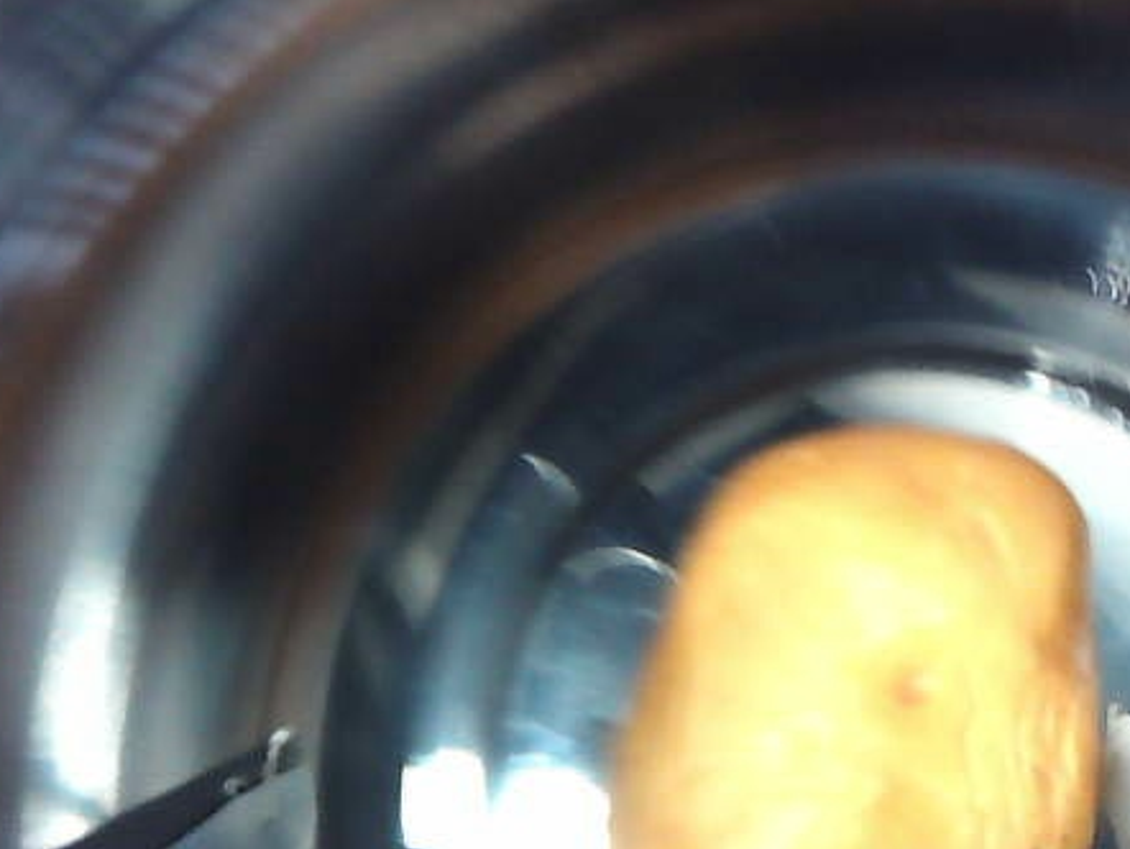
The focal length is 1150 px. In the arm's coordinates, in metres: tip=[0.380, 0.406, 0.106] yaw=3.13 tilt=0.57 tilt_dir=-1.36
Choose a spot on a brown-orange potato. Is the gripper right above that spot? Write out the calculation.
Brown-orange potato: at (865, 753)
Going straight down, the gripper lands at: (717, 766)
Gap right in the image ≈ 0.017 m
Gap up in the image ≈ 0.001 m
Image right, in the arm's axes = (cos(yaw), sin(yaw)) = (cos(3.13), sin(3.13)) = (-1.000, 0.012)
Image up, in the arm's axes = (-sin(yaw), cos(yaw)) = (-0.012, -1.000)
Move = gap right × image right + gap up × image up = 0.017 × (-1.000, 0.012) + 0.001 × (-0.012, -1.000) = (-0.017, -0.001) m
Goal = tip + move = (0.380, 0.406) + (-0.017, -0.001) = (0.363, 0.405) m
Distance to move = √((-0.017)² + (-0.001)²) = 0.017 m
Lined up (within 0.02 m)? 0.017 < 0.02, so yes
